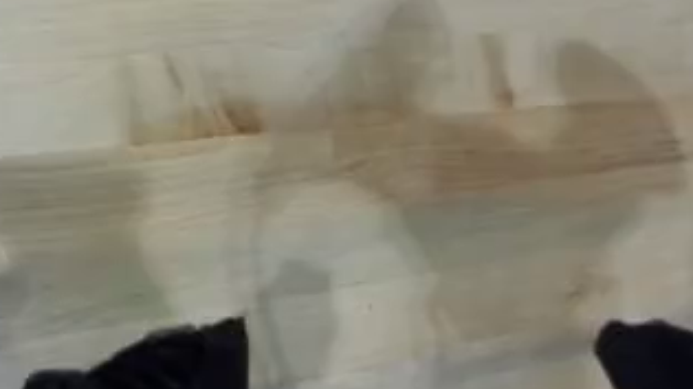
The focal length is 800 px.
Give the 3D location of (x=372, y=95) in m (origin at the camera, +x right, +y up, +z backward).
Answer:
(0.014, 0.056, -0.472)

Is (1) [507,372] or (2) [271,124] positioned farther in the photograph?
(1) [507,372]

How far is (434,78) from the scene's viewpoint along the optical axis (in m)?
0.490

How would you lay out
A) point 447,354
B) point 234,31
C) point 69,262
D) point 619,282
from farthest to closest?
point 619,282
point 447,354
point 234,31
point 69,262

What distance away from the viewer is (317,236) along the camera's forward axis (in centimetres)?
45.2

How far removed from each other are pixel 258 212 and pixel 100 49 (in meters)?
0.118

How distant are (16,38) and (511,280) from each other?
0.317 meters

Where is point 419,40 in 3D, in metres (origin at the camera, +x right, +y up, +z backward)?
(0.040, 0.088, -0.487)

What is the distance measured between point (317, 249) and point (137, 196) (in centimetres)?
10.6

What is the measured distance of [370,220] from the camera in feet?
1.533

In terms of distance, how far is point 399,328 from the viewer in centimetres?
47.2

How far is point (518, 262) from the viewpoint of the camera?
0.509 m

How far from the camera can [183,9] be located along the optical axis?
0.426m

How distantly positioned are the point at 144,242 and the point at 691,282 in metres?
0.373

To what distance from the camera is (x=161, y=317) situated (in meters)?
0.411

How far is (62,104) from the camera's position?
1.299ft

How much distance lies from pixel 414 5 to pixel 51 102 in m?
0.217

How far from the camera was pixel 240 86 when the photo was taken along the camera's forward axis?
437 millimetres

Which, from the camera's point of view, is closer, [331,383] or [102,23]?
[102,23]

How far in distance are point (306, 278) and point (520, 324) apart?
0.146 metres

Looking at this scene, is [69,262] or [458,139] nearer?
[69,262]

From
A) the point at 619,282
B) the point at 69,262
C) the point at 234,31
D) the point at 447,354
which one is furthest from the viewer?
the point at 619,282

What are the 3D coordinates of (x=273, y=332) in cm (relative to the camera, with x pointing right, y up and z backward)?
(-4.0, -7.7, -43.7)
